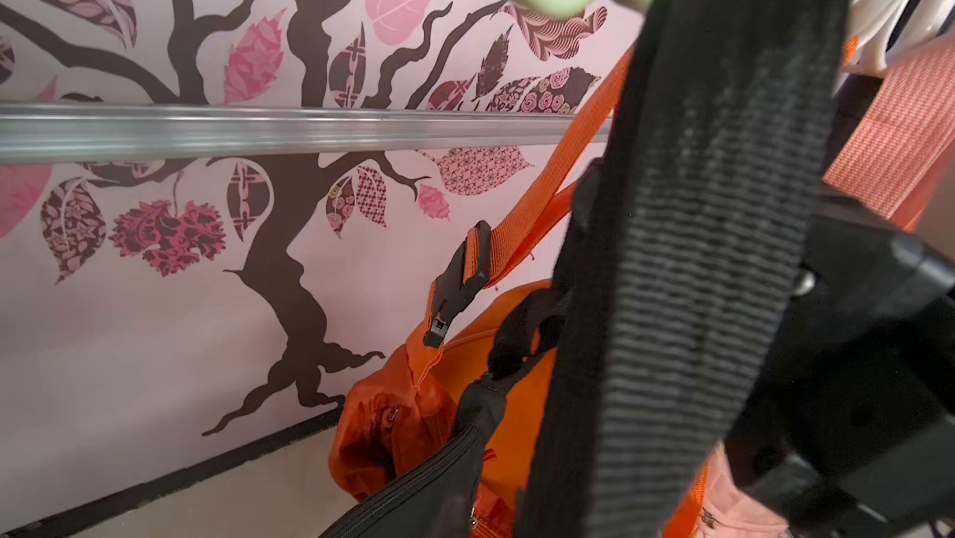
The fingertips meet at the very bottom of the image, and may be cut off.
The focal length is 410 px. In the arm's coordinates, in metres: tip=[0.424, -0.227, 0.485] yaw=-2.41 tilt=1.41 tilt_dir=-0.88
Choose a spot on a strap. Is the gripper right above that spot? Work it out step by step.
Strap: pixel (761, 52)
Going straight down, the gripper lands: below the image
Offset right in the image ≈ 0.012 m
Offset up in the image ≈ 0.008 m
Image right, in the arm's axes = (cos(yaw), sin(yaw)) = (cos(-2.41), sin(-2.41)) = (-0.744, -0.668)
Image up, in the arm's axes = (-sin(yaw), cos(yaw)) = (0.668, -0.744)
Move = offset right × image right + offset up × image up = 0.012 × (-0.744, -0.668) + 0.008 × (0.668, -0.744) = (-0.004, -0.014) m
Target = tip + move = (0.424, -0.227) + (-0.004, -0.014) = (0.420, -0.241) m
Length of the move = √((-0.004)² + (-0.014)²) = 0.015 m
Lined up (within 0.02 m)? 0.015 < 0.02, so yes
